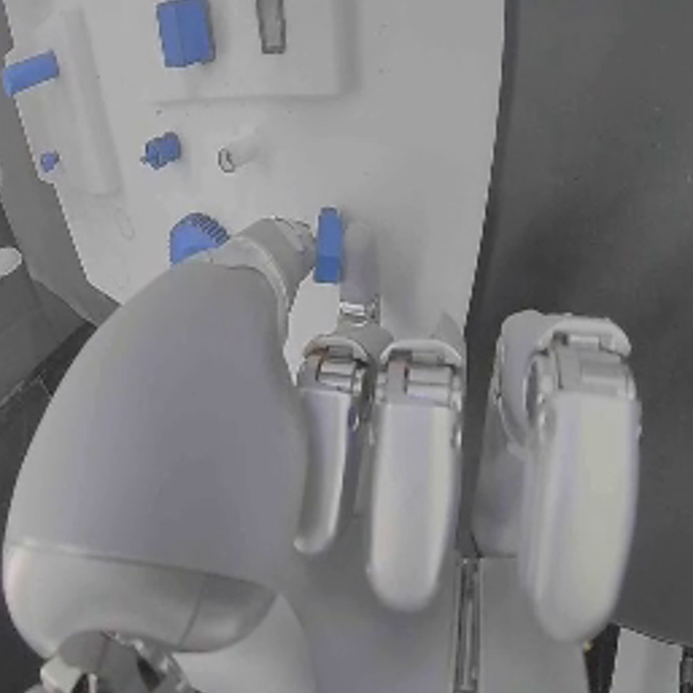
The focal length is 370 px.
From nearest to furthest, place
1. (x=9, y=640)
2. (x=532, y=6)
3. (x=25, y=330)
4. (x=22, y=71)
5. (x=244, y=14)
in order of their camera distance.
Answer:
1. (x=532, y=6)
2. (x=244, y=14)
3. (x=22, y=71)
4. (x=9, y=640)
5. (x=25, y=330)

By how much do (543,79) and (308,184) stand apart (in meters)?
0.097

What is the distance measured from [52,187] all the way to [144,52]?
26.5cm

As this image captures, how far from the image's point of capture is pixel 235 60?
0.400ft

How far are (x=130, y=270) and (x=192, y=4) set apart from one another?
21.1cm

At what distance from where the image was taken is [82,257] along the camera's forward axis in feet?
1.026

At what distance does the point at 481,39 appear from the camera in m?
0.093

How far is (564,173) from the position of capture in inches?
4.18

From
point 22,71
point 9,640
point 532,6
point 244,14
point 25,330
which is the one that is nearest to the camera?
point 532,6

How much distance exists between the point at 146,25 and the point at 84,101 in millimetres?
84

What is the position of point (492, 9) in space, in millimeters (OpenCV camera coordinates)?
(48, -77, 87)

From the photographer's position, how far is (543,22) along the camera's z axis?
86 mm

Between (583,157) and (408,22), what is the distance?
0.066m

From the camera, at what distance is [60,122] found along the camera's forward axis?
0.189m

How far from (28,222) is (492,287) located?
23.16 inches

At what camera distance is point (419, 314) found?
0.520 feet

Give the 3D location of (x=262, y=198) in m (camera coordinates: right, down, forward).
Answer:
(-0.039, -0.057, 0.165)

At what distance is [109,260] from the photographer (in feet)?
0.915

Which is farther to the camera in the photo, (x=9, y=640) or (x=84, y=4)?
(x=9, y=640)

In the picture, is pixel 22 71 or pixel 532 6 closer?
pixel 532 6

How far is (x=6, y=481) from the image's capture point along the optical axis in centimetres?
70.9

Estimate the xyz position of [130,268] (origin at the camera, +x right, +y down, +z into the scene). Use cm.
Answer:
(-17.9, -5.1, 26.4)

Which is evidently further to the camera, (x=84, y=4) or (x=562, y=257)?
(x=84, y=4)
